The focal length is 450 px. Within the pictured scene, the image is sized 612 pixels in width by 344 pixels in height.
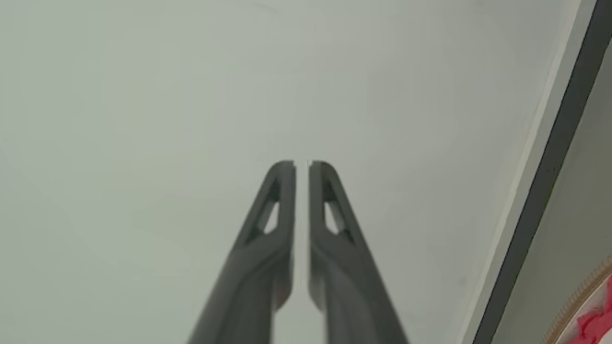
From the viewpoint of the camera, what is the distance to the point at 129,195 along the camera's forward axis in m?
0.641

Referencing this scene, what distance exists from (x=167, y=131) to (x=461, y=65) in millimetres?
406

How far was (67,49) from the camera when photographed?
20.89 inches

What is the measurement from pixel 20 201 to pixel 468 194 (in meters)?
0.662

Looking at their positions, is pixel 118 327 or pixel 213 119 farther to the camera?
pixel 118 327

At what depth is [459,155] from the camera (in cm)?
66.3

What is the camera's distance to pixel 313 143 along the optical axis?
2.058 ft

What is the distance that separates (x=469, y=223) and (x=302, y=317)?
33.0 centimetres

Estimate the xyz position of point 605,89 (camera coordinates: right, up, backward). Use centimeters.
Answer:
(41.7, 11.5, -60.9)

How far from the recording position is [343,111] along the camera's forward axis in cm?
60.9

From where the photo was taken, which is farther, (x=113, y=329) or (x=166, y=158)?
(x=113, y=329)

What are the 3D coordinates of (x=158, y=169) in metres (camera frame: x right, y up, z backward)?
(-0.208, 0.004, -0.625)

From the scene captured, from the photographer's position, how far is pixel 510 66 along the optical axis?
60.1cm

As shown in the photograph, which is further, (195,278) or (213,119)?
(195,278)

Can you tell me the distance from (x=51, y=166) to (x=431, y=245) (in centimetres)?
58.3

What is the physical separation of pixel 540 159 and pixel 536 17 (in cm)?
21.2

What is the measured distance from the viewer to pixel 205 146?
2.015ft

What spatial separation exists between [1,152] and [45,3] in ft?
0.710

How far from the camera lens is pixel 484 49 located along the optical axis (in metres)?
0.584

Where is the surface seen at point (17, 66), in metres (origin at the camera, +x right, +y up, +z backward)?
(-0.355, 0.129, -0.534)

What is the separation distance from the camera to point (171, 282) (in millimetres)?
729
